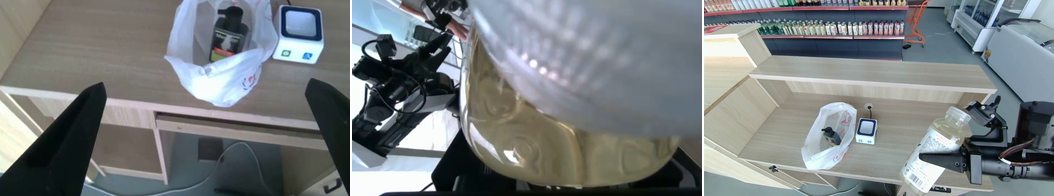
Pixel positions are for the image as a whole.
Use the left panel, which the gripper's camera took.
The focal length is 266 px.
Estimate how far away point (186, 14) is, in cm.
54.2
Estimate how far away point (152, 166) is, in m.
1.071
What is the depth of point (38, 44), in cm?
60.3
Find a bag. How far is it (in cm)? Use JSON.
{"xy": [213, 79], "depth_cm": 43.3}
